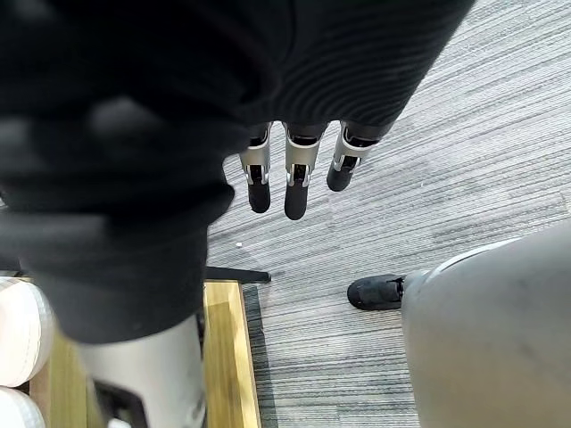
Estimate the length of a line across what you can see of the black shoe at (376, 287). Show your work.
True span ≈ 6.1 cm
Opposite edges: (376, 276), (376, 309)
Apparent span = 309 - 276 = 33 px
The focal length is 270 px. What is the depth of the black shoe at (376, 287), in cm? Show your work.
Distance = focal length × true span / apparent span = 270 × 6.1 / 33 = 49.9 cm
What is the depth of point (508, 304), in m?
0.091
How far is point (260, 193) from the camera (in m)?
0.150
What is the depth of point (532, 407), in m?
0.076
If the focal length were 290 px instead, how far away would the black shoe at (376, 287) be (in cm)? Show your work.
Distance = focal length × true span / apparent span = 290 × 6.1 / 33 = 53.6 cm
